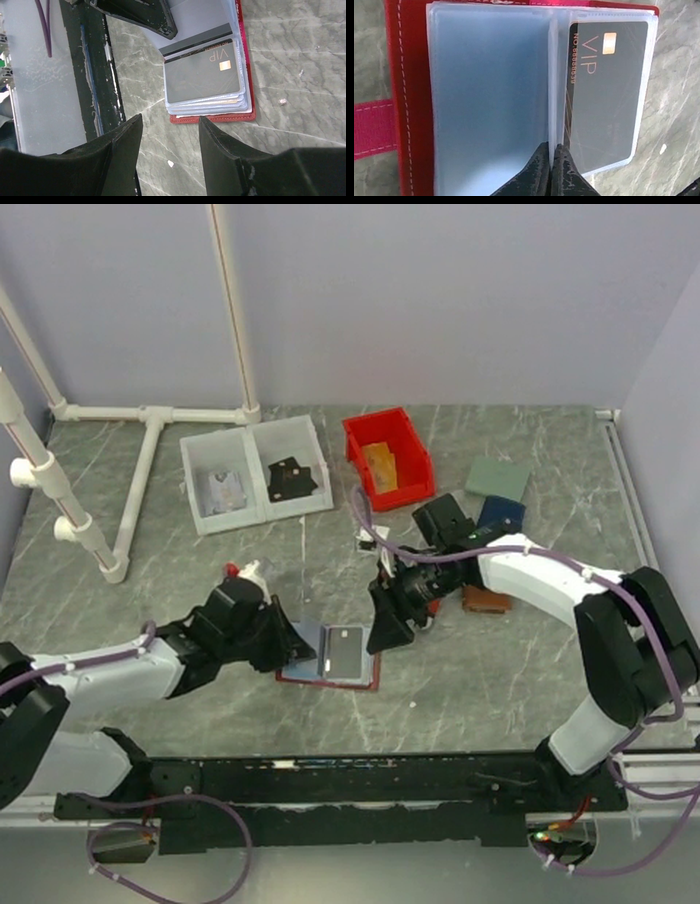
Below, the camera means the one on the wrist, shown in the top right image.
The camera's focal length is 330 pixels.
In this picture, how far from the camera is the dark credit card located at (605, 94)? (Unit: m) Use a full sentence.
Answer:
The camera sees the dark credit card located at (605, 94) at a depth of 0.166 metres.
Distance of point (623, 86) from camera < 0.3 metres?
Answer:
yep
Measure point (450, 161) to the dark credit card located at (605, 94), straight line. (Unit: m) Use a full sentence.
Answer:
Measured point to point, point (450, 161) and the dark credit card located at (605, 94) are 0.081 metres apart.
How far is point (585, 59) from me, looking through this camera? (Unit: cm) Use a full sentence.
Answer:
From the viewpoint of this photo, point (585, 59) is 15.8 centimetres away.
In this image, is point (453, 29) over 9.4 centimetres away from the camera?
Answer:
yep
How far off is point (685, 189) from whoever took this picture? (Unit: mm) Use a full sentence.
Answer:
The camera is separated from point (685, 189) by 344 millimetres.
